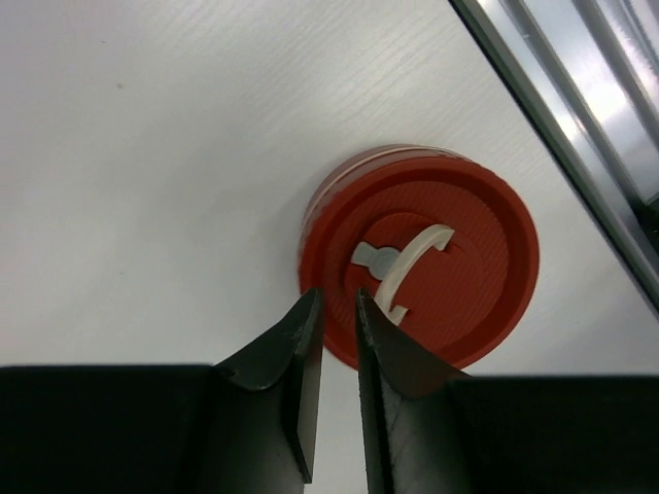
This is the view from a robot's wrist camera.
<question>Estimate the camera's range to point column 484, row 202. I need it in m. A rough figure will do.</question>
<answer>Around 0.18 metres.</answer>
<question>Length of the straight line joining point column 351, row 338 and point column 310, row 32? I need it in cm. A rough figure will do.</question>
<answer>The distance is about 16 centimetres.</answer>
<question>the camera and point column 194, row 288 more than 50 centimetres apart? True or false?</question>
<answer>False</answer>
